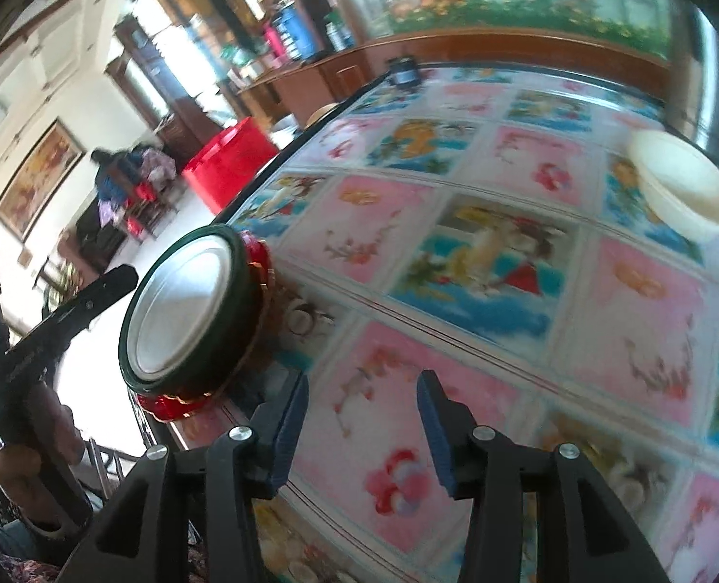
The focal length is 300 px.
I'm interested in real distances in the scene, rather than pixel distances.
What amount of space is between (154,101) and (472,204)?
4985 millimetres

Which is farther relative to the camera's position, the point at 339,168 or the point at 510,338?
the point at 339,168

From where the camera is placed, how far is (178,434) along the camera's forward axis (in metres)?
0.23

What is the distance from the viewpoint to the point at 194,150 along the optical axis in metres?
3.26

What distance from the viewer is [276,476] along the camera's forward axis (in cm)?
6.7

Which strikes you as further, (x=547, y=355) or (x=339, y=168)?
(x=339, y=168)

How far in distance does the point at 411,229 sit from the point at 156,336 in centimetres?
25.2

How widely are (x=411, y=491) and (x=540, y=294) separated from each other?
0.16 metres

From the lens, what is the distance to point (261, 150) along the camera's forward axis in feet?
2.30

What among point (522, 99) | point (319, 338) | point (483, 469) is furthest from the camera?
point (522, 99)

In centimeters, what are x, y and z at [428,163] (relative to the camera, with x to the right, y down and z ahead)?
(7.7, -14.6, 31.0)

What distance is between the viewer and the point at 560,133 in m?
0.26

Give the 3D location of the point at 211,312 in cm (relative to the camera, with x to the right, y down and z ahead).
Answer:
(-10.8, 1.5, 19.8)

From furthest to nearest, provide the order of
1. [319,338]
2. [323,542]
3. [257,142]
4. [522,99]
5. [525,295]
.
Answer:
[257,142]
[522,99]
[319,338]
[525,295]
[323,542]

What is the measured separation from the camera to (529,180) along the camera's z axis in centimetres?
24.3

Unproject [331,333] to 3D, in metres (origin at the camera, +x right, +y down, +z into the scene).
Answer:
(-0.022, 0.034, 0.236)

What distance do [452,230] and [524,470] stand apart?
0.709ft

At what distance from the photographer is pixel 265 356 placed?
249mm

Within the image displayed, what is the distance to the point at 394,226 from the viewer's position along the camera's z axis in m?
0.27

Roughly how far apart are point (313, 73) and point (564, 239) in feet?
4.99

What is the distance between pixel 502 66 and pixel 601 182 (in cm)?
39.3

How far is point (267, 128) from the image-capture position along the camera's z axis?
77.30 inches

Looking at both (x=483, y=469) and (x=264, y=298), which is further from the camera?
(x=264, y=298)
